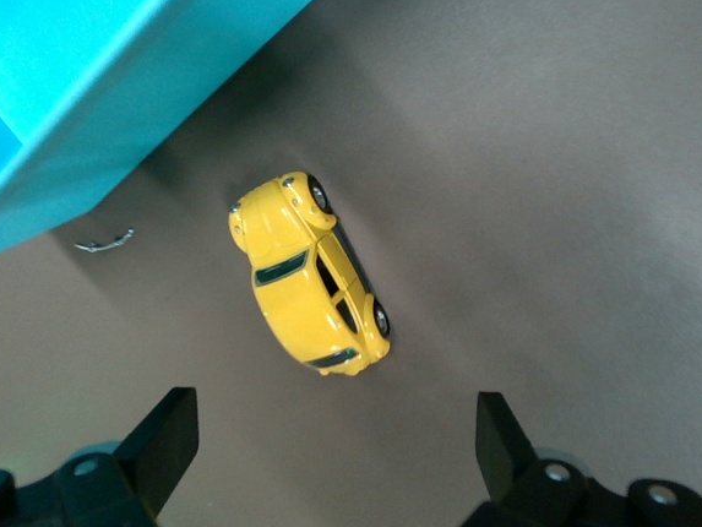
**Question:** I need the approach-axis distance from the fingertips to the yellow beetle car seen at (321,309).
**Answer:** About 5.0cm.

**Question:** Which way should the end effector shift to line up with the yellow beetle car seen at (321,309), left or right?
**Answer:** Left.

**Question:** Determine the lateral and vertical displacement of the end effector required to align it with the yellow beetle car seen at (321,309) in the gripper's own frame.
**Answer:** 1.0cm to the left and 2.6cm up.

